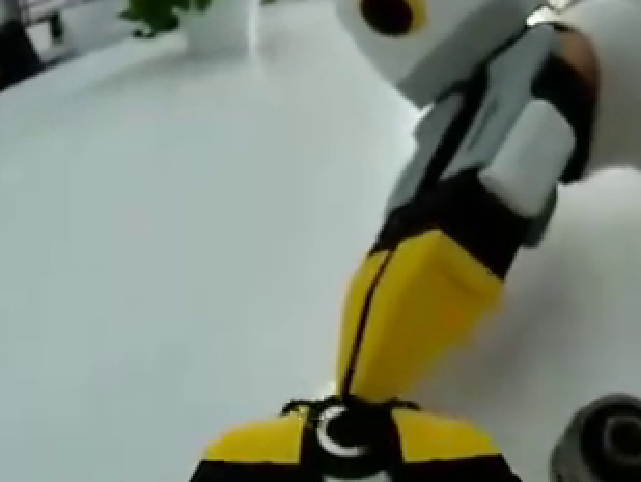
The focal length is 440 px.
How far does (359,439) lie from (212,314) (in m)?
0.10

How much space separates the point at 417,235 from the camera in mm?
119

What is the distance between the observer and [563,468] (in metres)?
0.11

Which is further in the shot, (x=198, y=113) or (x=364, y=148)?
(x=198, y=113)

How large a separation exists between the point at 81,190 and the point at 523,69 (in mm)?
318

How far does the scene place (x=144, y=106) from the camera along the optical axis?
1.585 ft

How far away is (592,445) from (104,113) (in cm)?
56.2

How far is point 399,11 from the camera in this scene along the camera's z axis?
0.487 ft

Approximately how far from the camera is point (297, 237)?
0.24 metres

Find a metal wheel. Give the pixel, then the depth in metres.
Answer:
(345, 445), 0.118 metres

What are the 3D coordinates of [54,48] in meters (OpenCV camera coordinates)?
(-1.509, -1.045, 1.974)

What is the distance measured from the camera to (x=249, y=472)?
0.250ft

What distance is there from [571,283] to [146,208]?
0.26 m

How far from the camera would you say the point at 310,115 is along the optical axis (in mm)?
396

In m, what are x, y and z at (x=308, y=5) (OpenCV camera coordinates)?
(-0.048, -0.790, 1.332)

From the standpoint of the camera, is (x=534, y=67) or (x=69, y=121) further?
(x=69, y=121)

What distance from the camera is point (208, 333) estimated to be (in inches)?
7.23

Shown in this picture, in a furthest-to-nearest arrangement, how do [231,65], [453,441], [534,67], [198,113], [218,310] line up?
[231,65] → [198,113] → [218,310] → [534,67] → [453,441]
